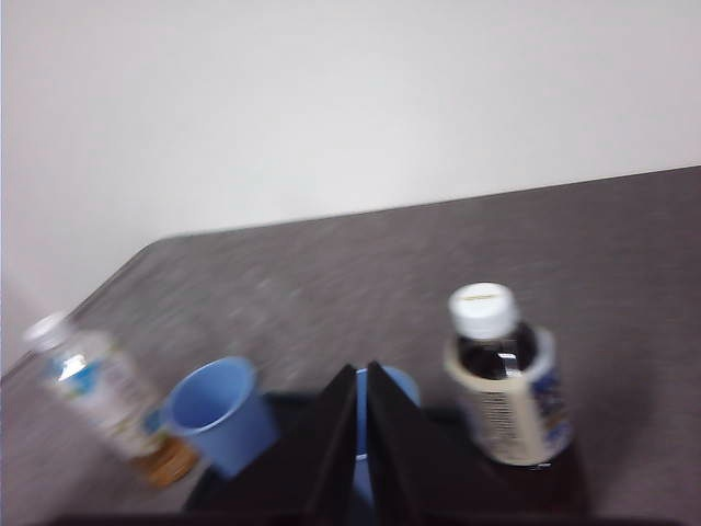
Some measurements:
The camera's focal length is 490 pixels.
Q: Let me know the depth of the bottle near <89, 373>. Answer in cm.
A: 44.2 centimetres
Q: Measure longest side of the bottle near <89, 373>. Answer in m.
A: 0.210 metres
